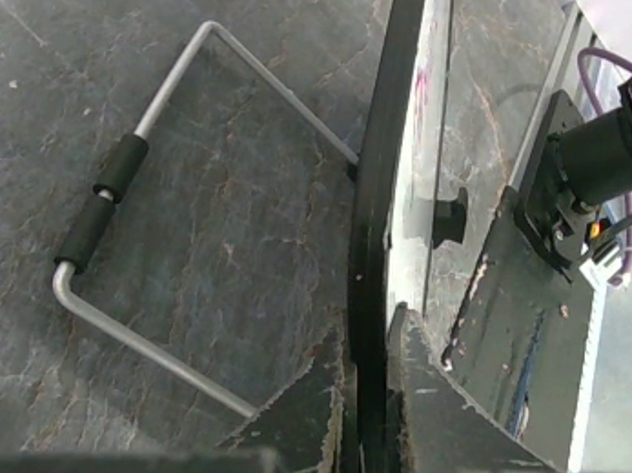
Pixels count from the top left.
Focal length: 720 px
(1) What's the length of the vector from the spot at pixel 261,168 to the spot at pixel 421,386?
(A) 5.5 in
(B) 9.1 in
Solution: B
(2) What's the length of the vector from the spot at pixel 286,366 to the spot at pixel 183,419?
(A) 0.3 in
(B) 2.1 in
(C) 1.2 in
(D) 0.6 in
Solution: B
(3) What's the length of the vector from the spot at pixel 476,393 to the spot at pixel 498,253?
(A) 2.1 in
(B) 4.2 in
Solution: B
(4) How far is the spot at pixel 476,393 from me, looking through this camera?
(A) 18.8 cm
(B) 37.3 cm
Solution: B
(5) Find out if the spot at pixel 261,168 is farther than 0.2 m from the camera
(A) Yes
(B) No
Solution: A
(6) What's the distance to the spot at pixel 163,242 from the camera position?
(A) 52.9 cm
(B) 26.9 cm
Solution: B
